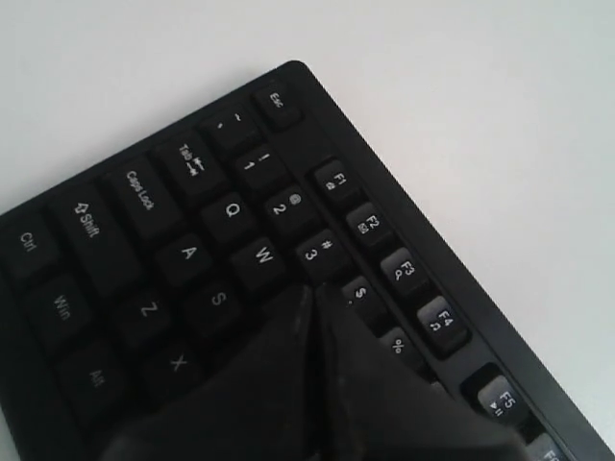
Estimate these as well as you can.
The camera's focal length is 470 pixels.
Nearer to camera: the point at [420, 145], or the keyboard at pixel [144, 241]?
The keyboard at pixel [144, 241].
